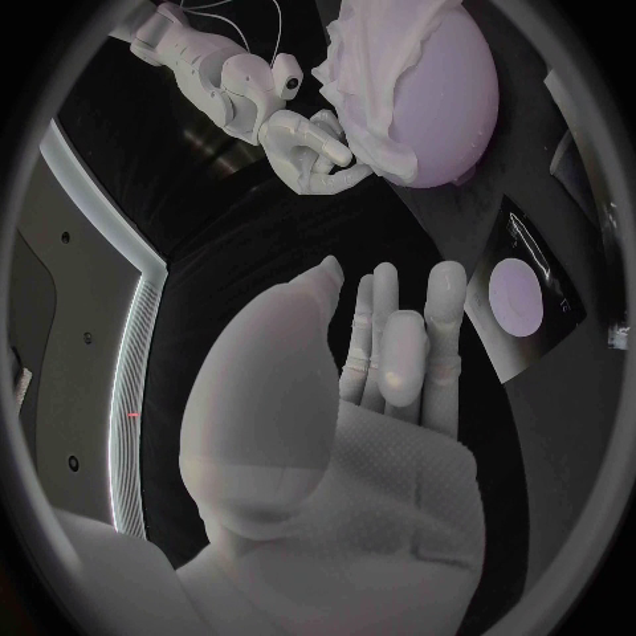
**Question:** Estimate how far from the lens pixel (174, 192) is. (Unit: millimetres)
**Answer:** 975

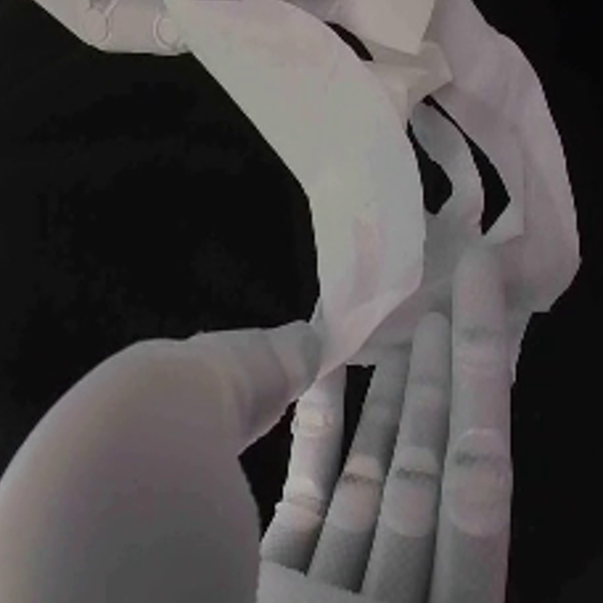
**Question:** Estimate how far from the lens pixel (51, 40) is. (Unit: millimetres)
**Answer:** 646

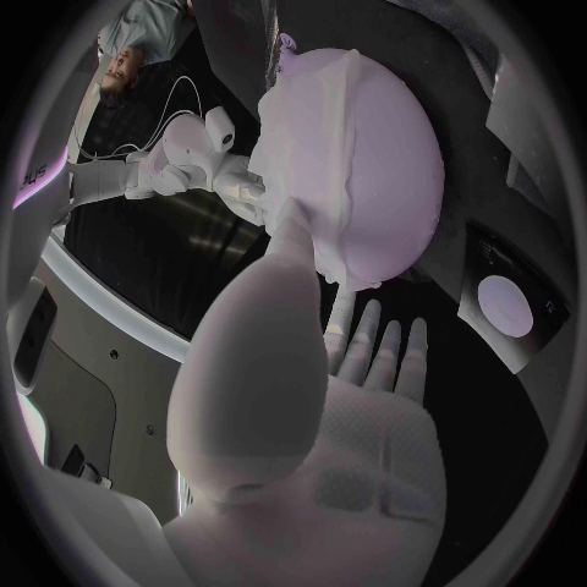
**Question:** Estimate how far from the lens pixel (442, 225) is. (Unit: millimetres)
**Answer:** 153

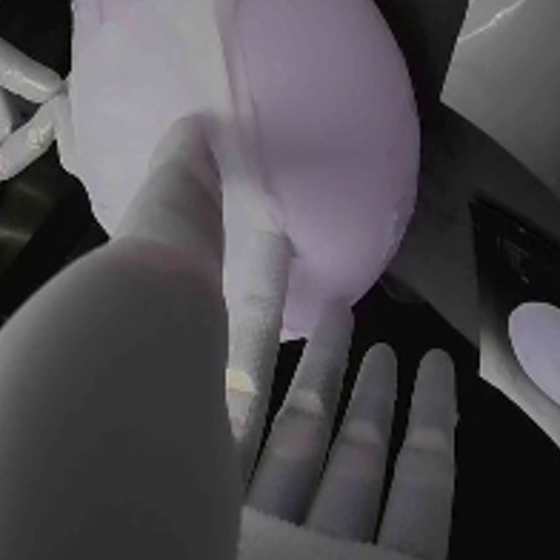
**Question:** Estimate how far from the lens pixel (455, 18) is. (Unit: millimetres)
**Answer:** 141

